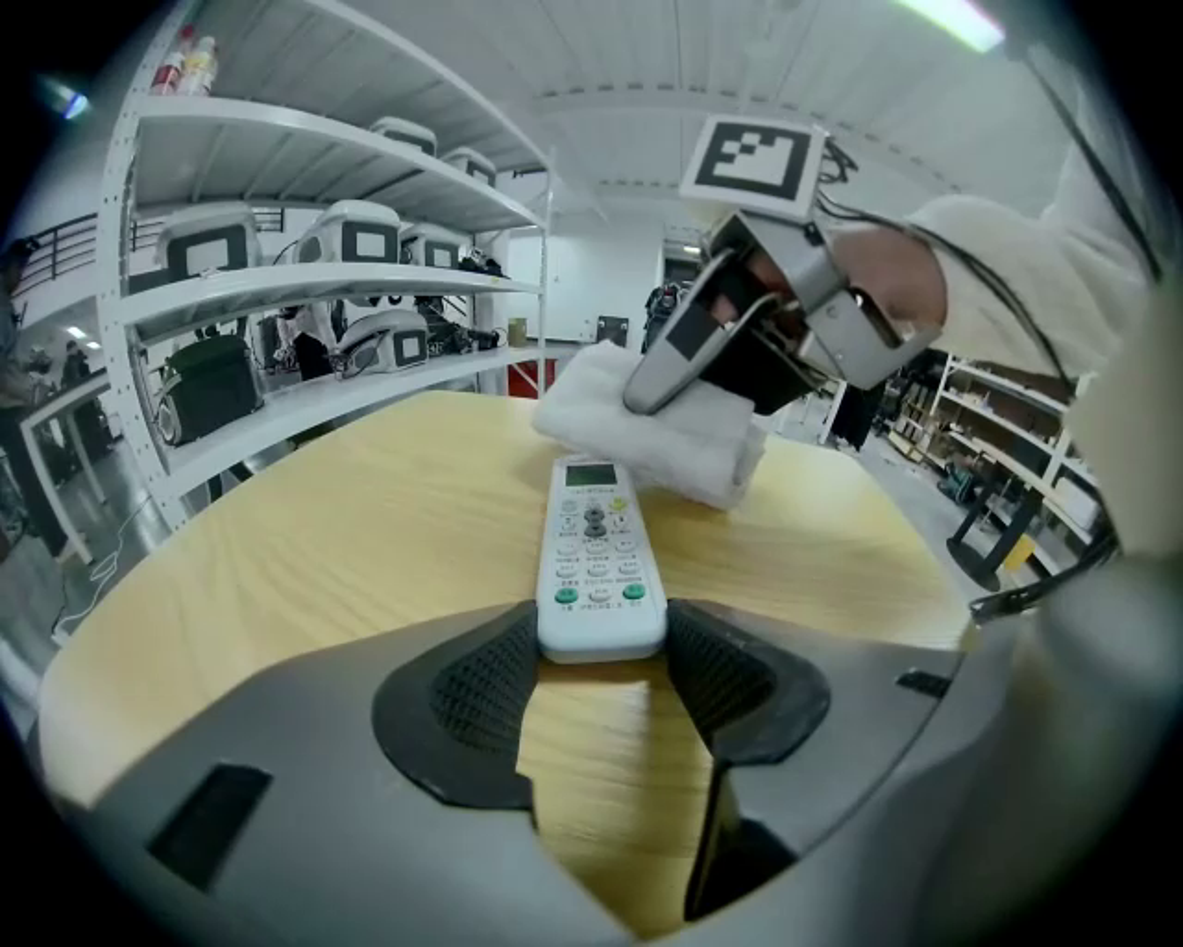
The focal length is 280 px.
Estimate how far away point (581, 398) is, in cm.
18.7
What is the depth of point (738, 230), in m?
0.106
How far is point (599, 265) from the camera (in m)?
4.265
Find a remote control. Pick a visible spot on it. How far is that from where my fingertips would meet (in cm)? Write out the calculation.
Where the fingertips would meet: at (616, 597), depth ≈ 11.0 cm
Remote control: at (596, 553), depth ≈ 11.2 cm
Ahead = object depth - fingertip depth = 11.2 - 11.0 = 0.2 cm
Right of the fingertips ≈ -0.8 cm
Down from the fingertips ≈ -1.8 cm
Distance = √(ahead² + right² + down²) = √(0.2² + (-0.8)² + (-1.8)²) = 2.0 cm
